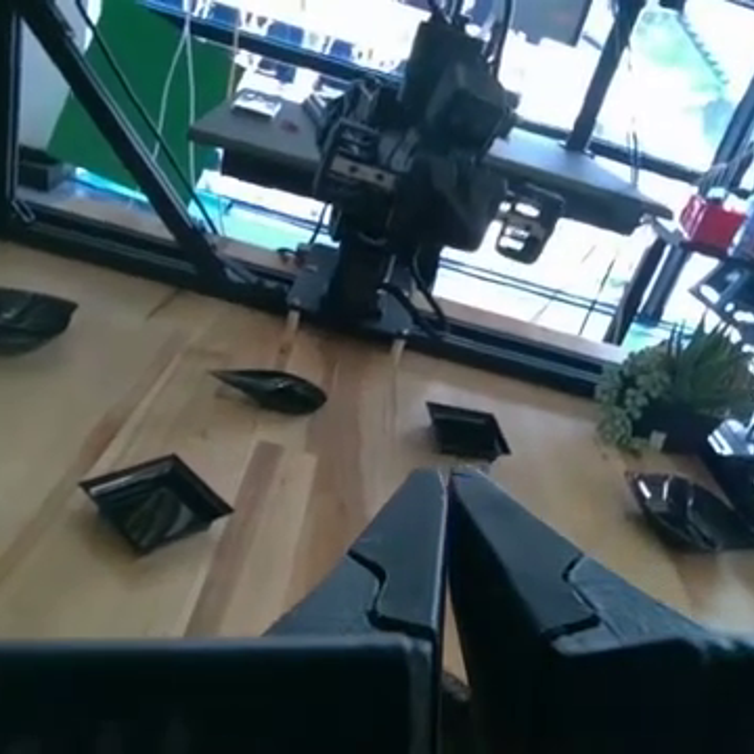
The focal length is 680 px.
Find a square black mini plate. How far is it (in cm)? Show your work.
Position in the image: (156, 501)
Edges: (108, 520), (202, 480)
Size in the image = √((202 − 108)² + (520 − 480)²) = 102 px
Actual size ≈ 5.8 cm
Distance from the camera = focal length × actual size / size in the image = 680 × 5.8 / 102 = 38.7 cm
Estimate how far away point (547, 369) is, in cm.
71.0
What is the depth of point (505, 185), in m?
0.512
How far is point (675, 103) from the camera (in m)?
3.154
